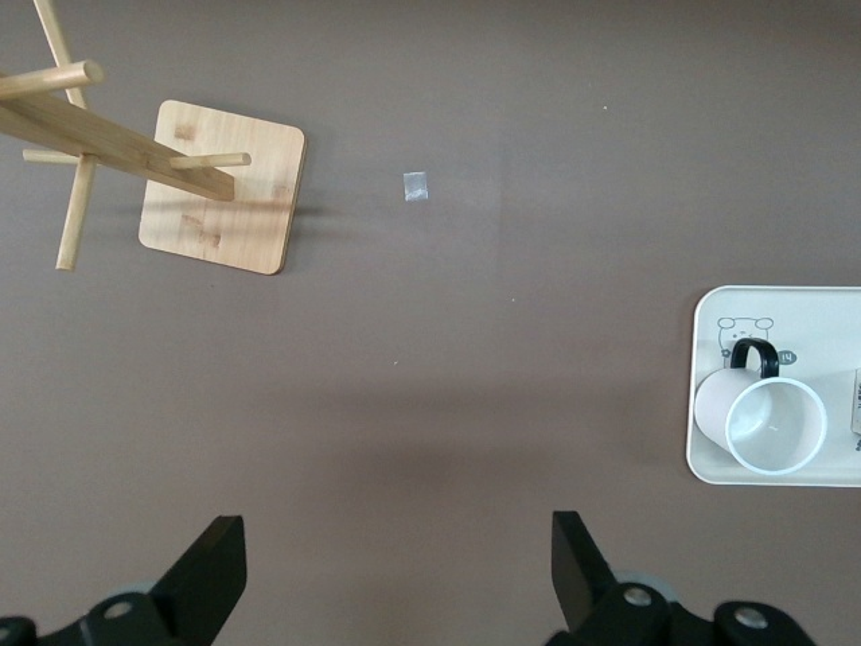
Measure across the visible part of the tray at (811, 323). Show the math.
Real size ≈ 22.1 cm
Edge pixels: (773, 485), (775, 287)
Size in pixels = √((775 - 773)² + (485 - 287)²) = 198 px
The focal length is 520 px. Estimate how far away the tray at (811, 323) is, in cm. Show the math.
Depth = focal length · real size / size in pixels = 520 · 22.1 / 198 = 58.0 cm
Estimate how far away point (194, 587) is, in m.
0.12
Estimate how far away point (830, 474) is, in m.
0.58
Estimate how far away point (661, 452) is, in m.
0.58
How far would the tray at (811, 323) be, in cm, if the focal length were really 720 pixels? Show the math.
Depth = focal length · real size / size in pixels = 720 · 22.1 / 198 = 80.4 cm
